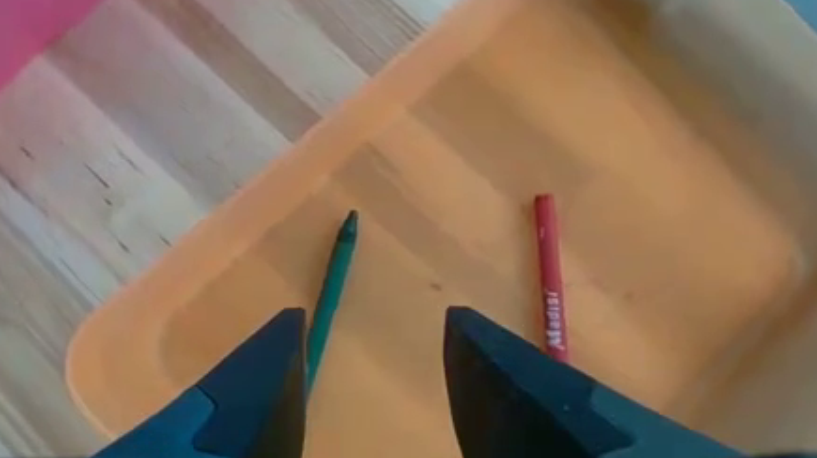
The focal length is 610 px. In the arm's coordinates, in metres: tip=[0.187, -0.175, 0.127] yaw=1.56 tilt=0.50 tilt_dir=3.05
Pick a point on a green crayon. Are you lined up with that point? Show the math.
Green crayon: at (333, 288)
Where the gripper would land: (336, 325)
Error right in the image ~ -0.001 m
Error up in the image ~ 0.014 m
Image right, in the arm's axes = (cos(yaw), sin(yaw)) = (cos(1.56), sin(1.56)) = (0.011, 1.000)
Image up, in the arm's axes = (-sin(yaw), cos(yaw)) = (-1.000, 0.011)
Move = error right * image right + error up * image up = -0.001 * (0.011, 1.000) + 0.014 * (-1.000, 0.011) = (-0.014, -0.001) m
Target = tip + move = (0.187, -0.175) + (-0.014, -0.001) = (0.173, -0.176) m
Distance to move = sqrt((-0.014)**2 + (-0.001)**2) = 0.014 m
Lined up (within 0.02 m)? 0.014 < 0.02, so yes
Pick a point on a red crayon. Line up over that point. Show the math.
Red crayon: at (551, 273)
Where the gripper would land: (336, 325)
Error right in the image ~ 0.088 m
Error up in the image ~ 0.021 m
Image right, in the arm's axes = (cos(yaw), sin(yaw)) = (cos(1.56), sin(1.56)) = (0.011, 1.000)
Image up, in the arm's axes = (-sin(yaw), cos(yaw)) = (-1.000, 0.011)
Move = error right * image right + error up * image up = 0.088 * (0.011, 1.000) + 0.021 * (-1.000, 0.011) = (-0.020, 0.088) m
Target = tip + move = (0.187, -0.175) + (-0.020, 0.088) = (0.167, -0.087) m
Distance to move = sqrt((-0.020)**2 + 0.088**2) = 0.090 m
Lined up already (within 0.02 m)? 0.090 >= 0.02, so no
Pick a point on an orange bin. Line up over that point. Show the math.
Orange bin: at (652, 113)
Where the gripper would land: (336, 325)
Error right in the image ~ 0.138 m
Error up in the image ~ 0.091 m
Image right, in the arm's axes = (cos(yaw), sin(yaw)) = (cos(1.56), sin(1.56)) = (0.011, 1.000)
Image up, in the arm's axes = (-sin(yaw), cos(yaw)) = (-1.000, 0.011)
Move = error right * image right + error up * image up = 0.138 * (0.011, 1.000) + 0.091 * (-1.000, 0.011) = (-0.089, 0.139) m
Target = tip + move = (0.187, -0.175) + (-0.089, 0.139) = (0.098, -0.036) m
Distance to move = sqrt((-0.089)**2 + 0.139**2) = 0.165 m
Lined up already (within 0.02 m)? 0.165 >= 0.02, so no
